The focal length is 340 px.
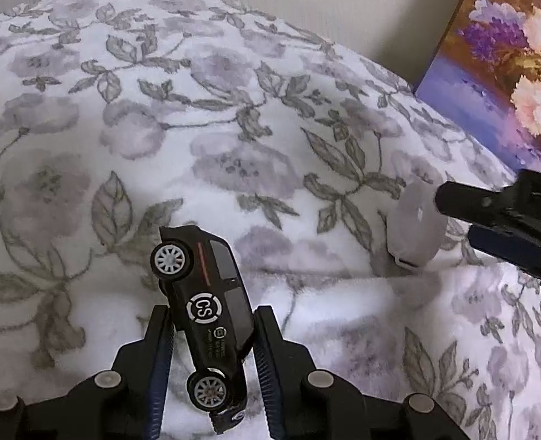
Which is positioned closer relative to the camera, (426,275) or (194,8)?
(426,275)

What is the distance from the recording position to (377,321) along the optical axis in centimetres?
19.2

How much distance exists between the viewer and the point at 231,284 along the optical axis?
104 millimetres

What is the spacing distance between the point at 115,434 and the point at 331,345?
136 mm

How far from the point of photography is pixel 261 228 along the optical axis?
0.202m

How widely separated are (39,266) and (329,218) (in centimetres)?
17.7

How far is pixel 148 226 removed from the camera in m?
0.179

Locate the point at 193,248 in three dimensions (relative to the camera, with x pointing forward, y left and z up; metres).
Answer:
(0.102, 0.024, -0.009)

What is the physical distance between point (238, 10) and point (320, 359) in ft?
1.333

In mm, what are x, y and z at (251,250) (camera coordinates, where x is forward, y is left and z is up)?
(192, 10, -17)

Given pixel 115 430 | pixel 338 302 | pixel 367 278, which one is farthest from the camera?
pixel 367 278

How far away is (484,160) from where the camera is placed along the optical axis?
362mm

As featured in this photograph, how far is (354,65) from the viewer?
375 mm

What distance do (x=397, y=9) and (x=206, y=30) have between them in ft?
0.854

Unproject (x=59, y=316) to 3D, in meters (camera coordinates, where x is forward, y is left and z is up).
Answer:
(0.136, 0.099, -0.047)

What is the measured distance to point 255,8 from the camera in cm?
41.1

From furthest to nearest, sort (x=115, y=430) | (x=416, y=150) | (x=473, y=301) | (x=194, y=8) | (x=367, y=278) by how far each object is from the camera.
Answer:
(x=194, y=8)
(x=416, y=150)
(x=473, y=301)
(x=367, y=278)
(x=115, y=430)

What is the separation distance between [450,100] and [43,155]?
437 millimetres

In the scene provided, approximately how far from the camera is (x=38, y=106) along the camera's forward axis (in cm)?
20.1

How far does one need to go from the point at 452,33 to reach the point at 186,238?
402 mm

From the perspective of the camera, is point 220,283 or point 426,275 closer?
point 220,283

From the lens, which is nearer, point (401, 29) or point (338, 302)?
point (338, 302)

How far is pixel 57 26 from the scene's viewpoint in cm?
26.8
